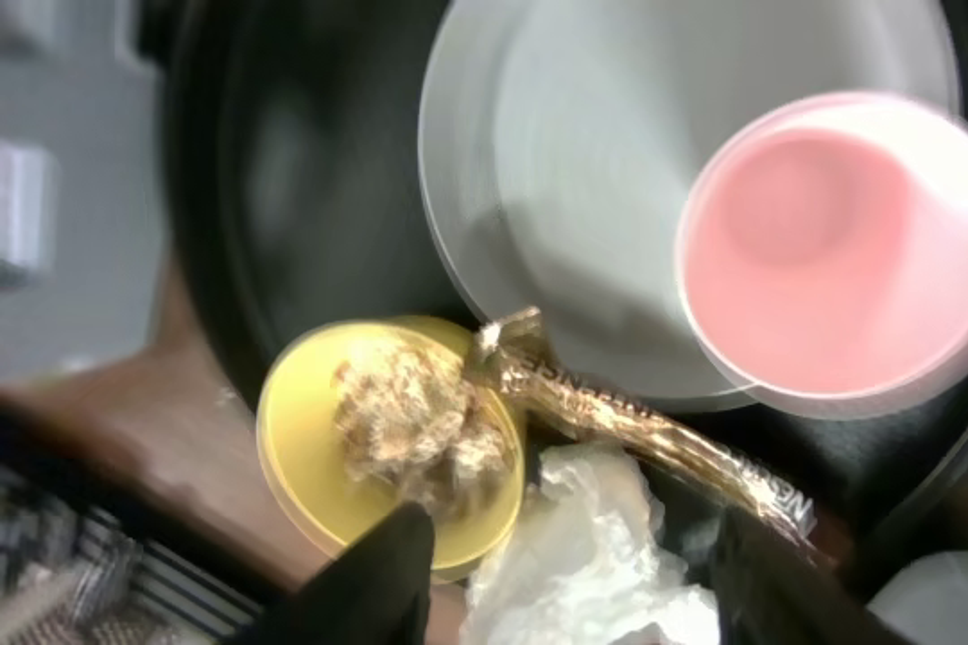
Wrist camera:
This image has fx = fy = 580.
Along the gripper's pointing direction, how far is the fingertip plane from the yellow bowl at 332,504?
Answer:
Approximately 137mm.
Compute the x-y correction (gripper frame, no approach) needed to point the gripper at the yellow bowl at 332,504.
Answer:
To line the gripper up with the yellow bowl at 332,504 in its own frame, it should move 111mm to the left and 119mm down.
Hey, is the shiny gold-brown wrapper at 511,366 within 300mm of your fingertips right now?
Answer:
Yes
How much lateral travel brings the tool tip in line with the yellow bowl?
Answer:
Roughly 111mm to the left for the yellow bowl.
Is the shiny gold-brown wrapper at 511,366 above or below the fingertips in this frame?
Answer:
The shiny gold-brown wrapper at 511,366 appears above the fingertips in the frame.
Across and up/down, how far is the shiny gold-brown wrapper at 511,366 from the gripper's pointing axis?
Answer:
It's 22mm to the left and 36mm down in the gripper's frame.
